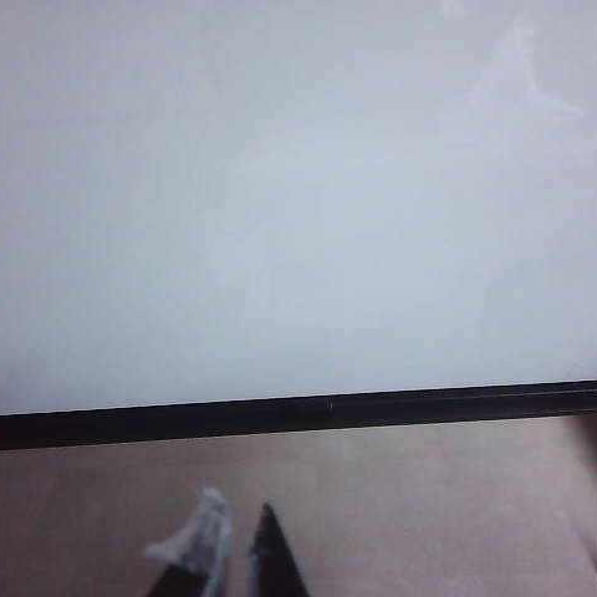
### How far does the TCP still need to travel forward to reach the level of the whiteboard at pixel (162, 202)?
31.6cm

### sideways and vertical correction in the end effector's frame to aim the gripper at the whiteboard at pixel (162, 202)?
left 8.8cm, then down 5.3cm

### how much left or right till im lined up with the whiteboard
left 8.8cm

